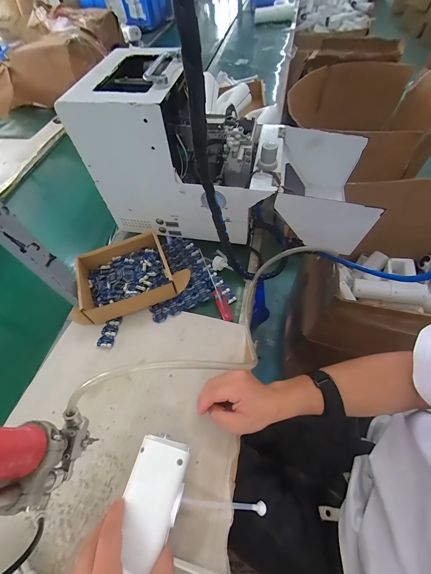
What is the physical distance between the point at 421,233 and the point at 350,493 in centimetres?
93.6

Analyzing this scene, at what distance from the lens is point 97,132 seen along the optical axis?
387 millimetres

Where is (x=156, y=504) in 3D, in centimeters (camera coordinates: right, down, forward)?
(-6.3, 23.4, 26.9)

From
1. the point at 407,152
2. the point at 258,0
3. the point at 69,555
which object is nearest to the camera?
the point at 69,555

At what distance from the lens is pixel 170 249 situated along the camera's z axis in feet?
1.811

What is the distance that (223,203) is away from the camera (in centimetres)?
45.8

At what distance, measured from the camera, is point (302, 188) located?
57.2cm

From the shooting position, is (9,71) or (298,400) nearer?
(298,400)

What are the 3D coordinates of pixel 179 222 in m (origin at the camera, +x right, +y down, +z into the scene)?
(-0.075, -0.135, 0.525)

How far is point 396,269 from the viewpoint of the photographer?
94.1 cm

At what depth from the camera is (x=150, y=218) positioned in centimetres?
53.1

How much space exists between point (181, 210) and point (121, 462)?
0.431 metres

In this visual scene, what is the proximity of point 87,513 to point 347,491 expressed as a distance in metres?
0.386

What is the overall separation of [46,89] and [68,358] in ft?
3.347

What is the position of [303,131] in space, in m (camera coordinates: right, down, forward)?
(0.191, -0.338, 0.543)

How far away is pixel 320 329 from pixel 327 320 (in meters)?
0.053

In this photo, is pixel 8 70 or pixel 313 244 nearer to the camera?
pixel 313 244

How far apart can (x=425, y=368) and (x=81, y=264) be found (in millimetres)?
585

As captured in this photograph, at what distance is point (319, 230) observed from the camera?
1.537 ft

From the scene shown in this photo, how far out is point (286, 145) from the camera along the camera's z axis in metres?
0.575

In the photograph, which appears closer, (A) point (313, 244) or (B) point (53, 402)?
(B) point (53, 402)

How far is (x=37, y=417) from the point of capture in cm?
39.0

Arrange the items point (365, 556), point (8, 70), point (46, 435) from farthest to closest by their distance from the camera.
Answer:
point (8, 70), point (365, 556), point (46, 435)
